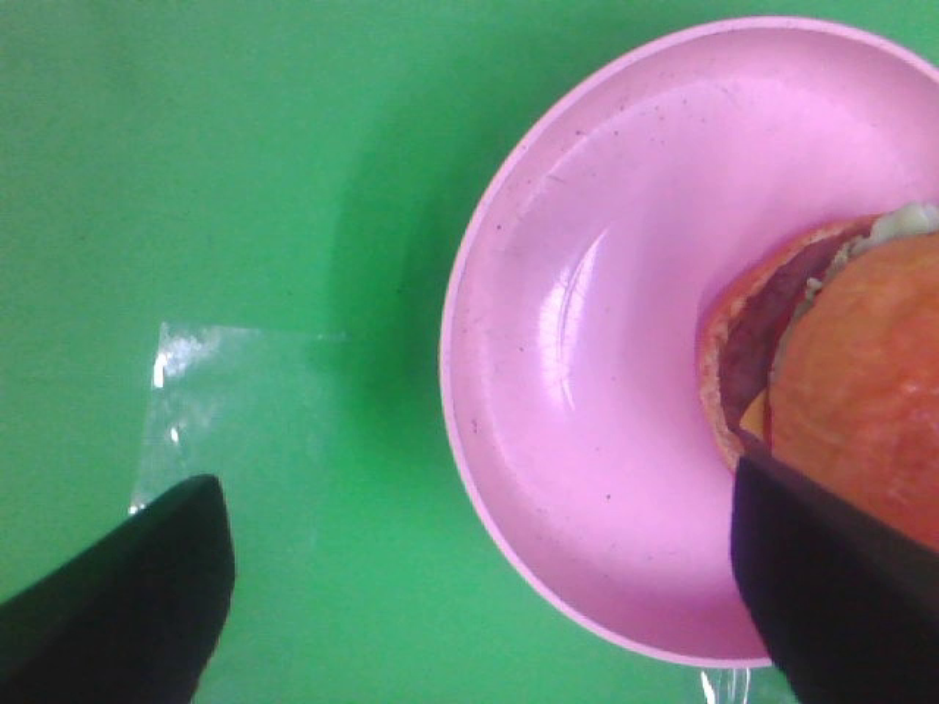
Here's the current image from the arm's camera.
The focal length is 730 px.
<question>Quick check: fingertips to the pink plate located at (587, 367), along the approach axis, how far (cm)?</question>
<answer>12.2 centimetres</answer>
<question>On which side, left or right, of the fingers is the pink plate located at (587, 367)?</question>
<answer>Right</answer>
